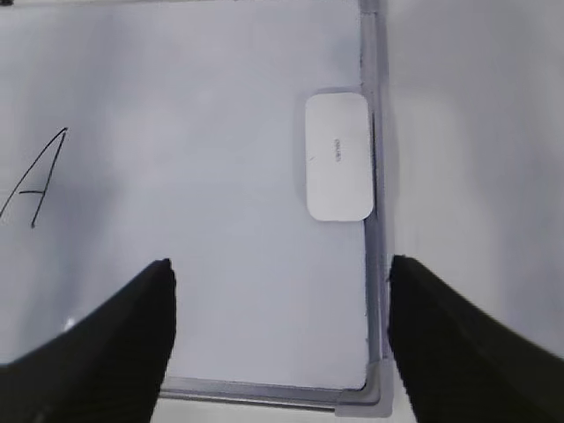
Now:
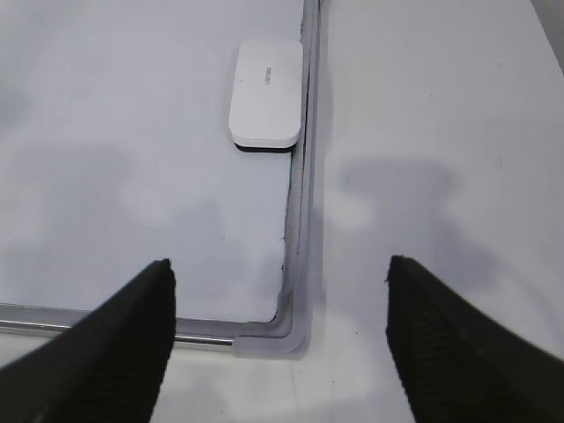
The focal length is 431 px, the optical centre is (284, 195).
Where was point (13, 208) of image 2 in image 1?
hidden
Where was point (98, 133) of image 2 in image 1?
[191, 210]
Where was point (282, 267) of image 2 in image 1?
[366, 340]
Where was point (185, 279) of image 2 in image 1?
[289, 352]
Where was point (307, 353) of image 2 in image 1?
[392, 409]
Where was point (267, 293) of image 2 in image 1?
[357, 363]
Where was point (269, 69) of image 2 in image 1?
[337, 141]
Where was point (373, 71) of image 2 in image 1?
[437, 108]
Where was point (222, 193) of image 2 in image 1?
[307, 267]
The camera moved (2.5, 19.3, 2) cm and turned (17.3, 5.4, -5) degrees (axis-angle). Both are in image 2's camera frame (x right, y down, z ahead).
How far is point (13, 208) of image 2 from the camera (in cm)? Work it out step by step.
Same point in image 1: hidden, so can't triangulate
Estimated depth ≈ 34.9 cm
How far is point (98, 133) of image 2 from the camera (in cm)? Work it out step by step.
Same point in image 1: (191, 210)
Lens distortion: small
With the camera's turn undone = (191, 210) rotated by (-17.3, -5.4, 5) degrees = (134, 337)
Disparity in y = 337 - 133 = 204 px
Pixels from centre = 337 - 195 = 142 px
Depth = (focal length * move down - pixels from centre * move ahead) / disparity = (431 * 19.3 - 142 * 2) / 204 = (8318.3 - 284) / 204 = 8034.3 / 204 = 39.4 cm
